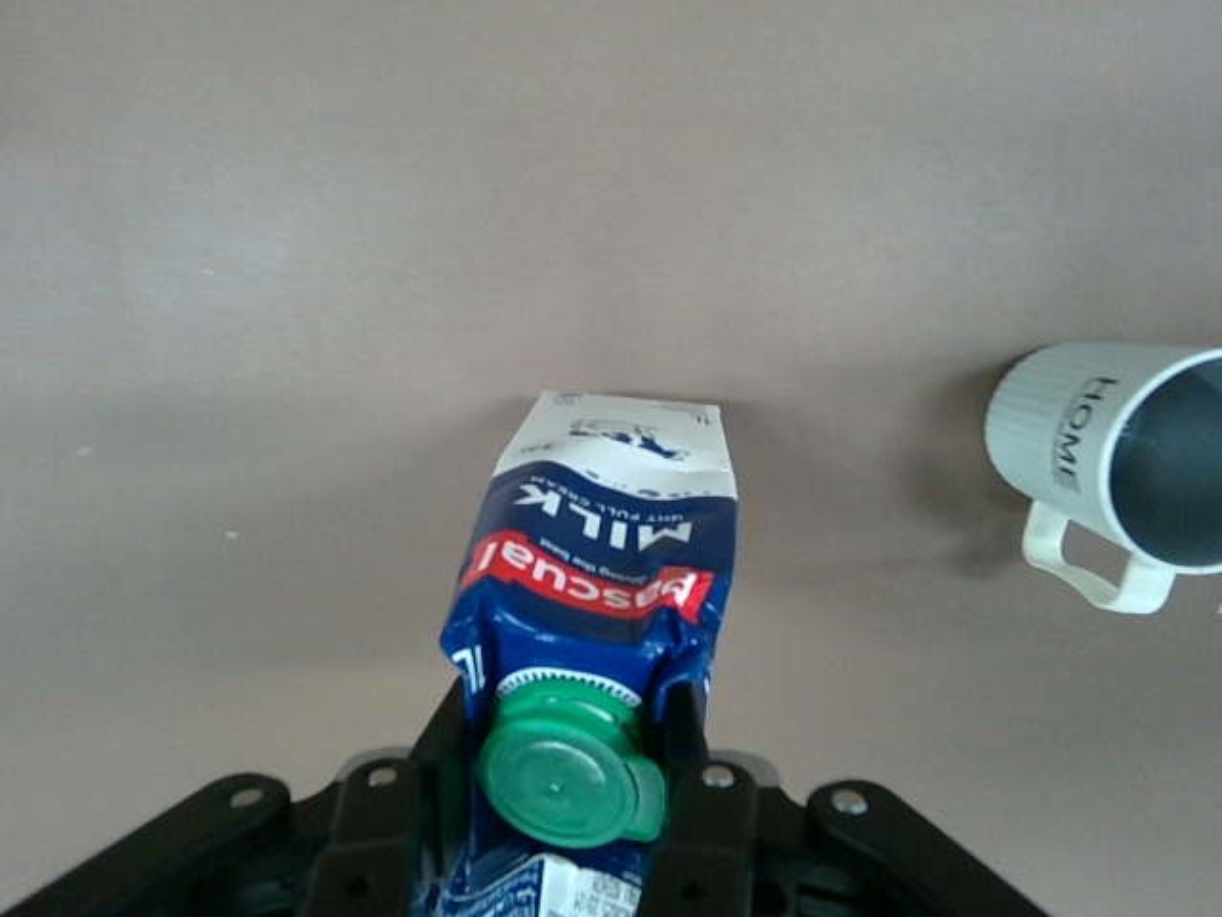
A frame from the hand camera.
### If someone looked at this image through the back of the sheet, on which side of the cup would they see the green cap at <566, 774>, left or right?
Right.

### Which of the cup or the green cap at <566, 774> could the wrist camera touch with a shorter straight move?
The green cap.

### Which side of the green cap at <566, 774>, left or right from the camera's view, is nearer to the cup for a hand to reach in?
Right.

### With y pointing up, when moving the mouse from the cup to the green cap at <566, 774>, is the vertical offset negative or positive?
Negative.

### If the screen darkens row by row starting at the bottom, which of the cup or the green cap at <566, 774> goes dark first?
The green cap.

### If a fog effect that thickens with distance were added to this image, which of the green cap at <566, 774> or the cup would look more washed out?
The cup.

